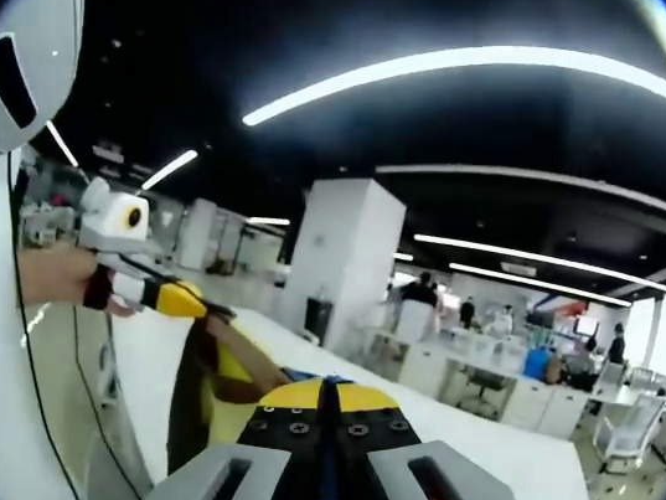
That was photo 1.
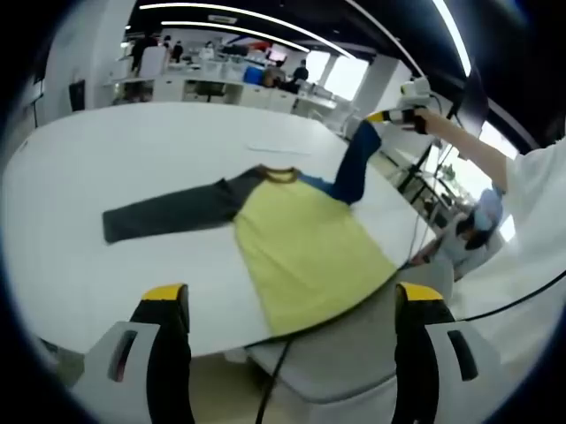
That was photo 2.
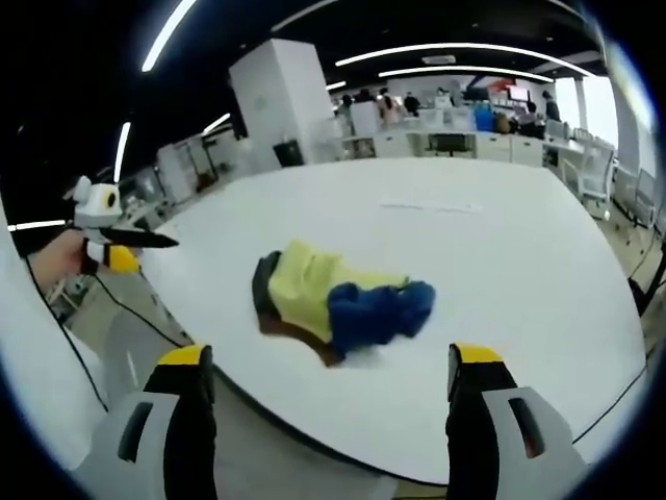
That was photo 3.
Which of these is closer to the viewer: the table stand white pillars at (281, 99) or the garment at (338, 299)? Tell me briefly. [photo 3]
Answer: It looks like the garment is nearer.
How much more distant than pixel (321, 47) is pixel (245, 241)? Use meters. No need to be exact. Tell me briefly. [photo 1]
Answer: Just about 5.3 m.
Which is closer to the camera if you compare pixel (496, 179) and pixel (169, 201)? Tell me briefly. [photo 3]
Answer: I'd say pixel (496, 179).
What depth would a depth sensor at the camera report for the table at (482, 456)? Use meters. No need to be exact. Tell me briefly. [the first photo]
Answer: I'd estimate 0.6 m.
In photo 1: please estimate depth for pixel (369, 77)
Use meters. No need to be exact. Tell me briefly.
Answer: It's 1.5 m away.
